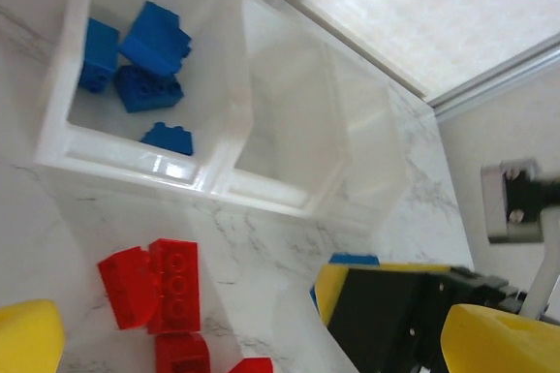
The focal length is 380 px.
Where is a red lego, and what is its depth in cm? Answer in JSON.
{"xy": [175, 258], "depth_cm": 27.4}
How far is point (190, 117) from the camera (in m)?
0.314
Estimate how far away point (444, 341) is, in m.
0.098
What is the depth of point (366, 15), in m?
0.600
